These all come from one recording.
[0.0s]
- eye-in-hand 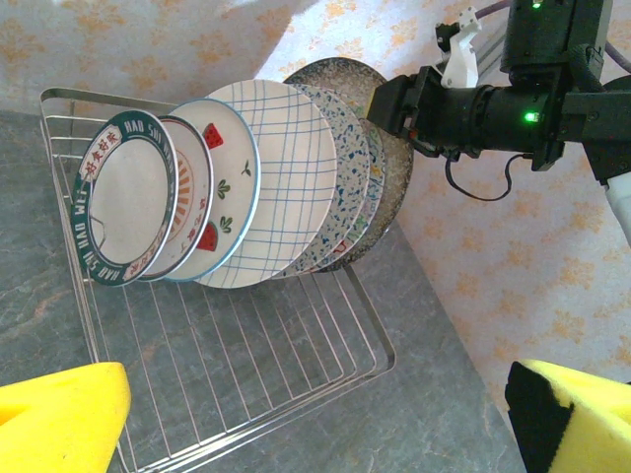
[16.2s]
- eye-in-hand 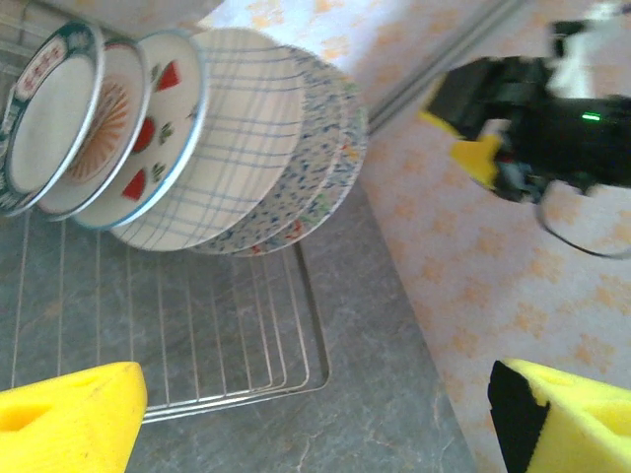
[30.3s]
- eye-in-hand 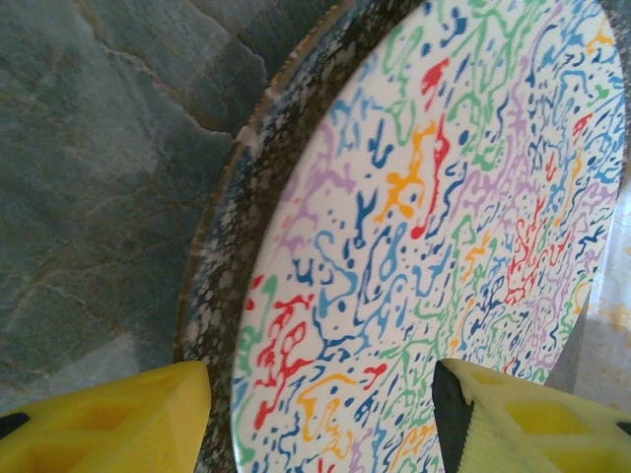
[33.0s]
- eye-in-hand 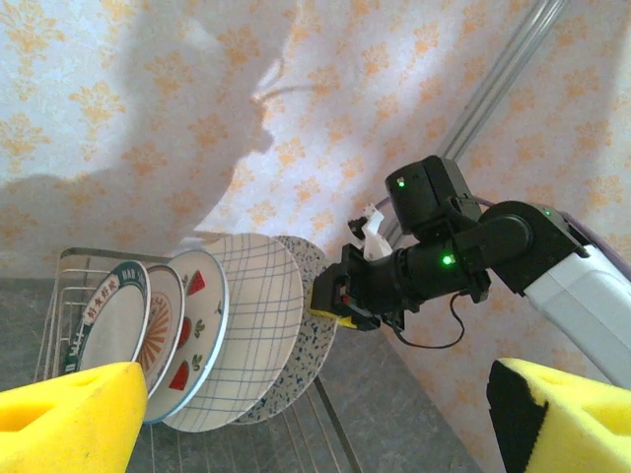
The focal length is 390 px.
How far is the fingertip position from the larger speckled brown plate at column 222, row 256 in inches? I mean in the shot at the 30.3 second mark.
1.5

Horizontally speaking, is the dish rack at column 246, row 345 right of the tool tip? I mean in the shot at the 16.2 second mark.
no

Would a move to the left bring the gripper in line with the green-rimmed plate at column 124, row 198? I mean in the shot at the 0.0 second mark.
yes

